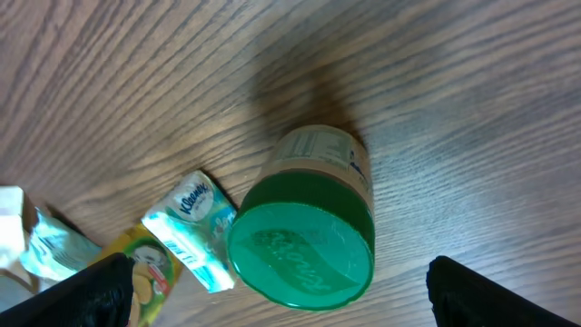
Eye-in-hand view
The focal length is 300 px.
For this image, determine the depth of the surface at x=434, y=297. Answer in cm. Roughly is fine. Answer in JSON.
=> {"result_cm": 9}
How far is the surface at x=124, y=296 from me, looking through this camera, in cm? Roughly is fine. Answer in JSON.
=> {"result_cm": 9}
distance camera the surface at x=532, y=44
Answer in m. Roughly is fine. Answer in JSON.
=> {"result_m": 0.14}
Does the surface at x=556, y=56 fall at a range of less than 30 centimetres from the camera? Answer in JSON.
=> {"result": true}
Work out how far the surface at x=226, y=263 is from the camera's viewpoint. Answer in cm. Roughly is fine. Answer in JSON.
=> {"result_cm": 20}
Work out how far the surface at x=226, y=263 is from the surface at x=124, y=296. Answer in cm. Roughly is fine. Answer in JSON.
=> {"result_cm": 11}
